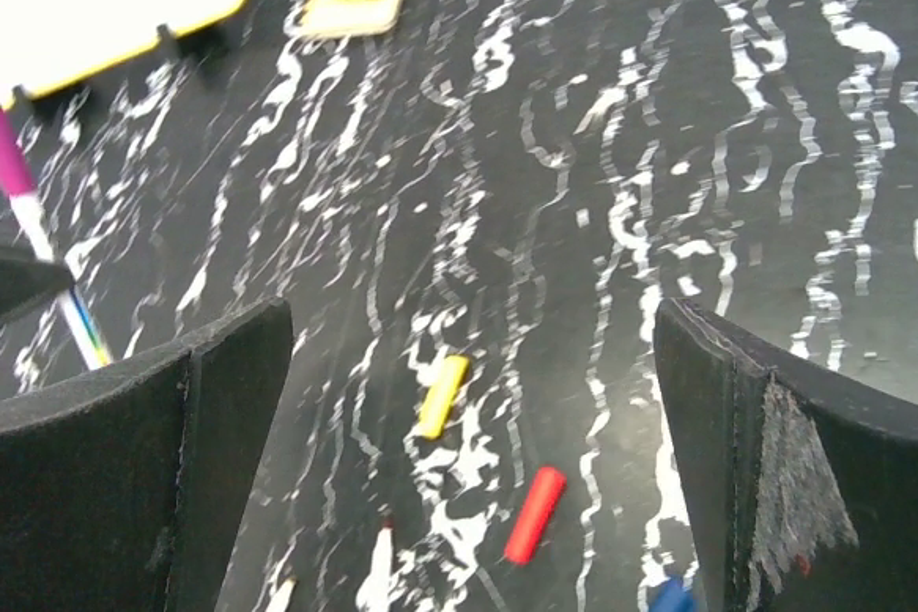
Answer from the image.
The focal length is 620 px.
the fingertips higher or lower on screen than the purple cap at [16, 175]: lower
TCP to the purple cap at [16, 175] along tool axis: 4 inches
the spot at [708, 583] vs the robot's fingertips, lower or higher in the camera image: lower
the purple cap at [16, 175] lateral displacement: 8 inches to the left
